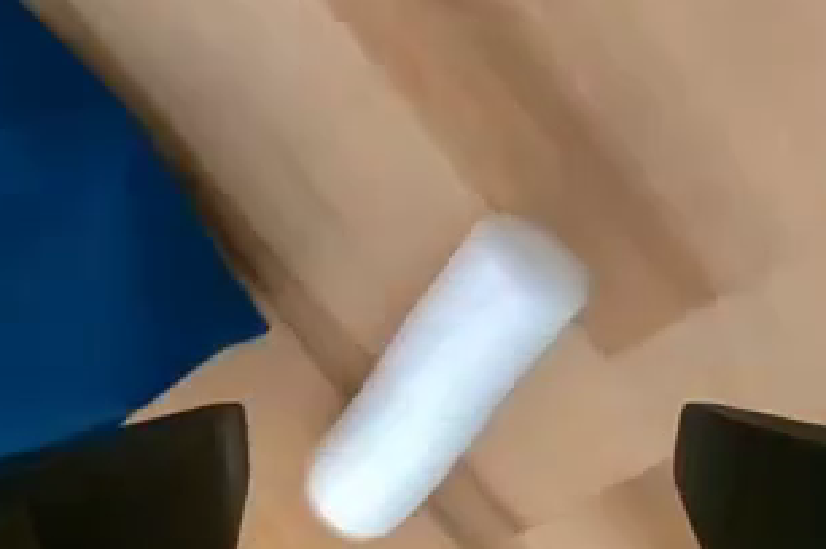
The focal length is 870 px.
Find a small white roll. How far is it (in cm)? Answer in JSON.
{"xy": [442, 375], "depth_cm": 17.1}
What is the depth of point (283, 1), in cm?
16.8
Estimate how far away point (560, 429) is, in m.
0.199
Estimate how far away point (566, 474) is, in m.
0.204
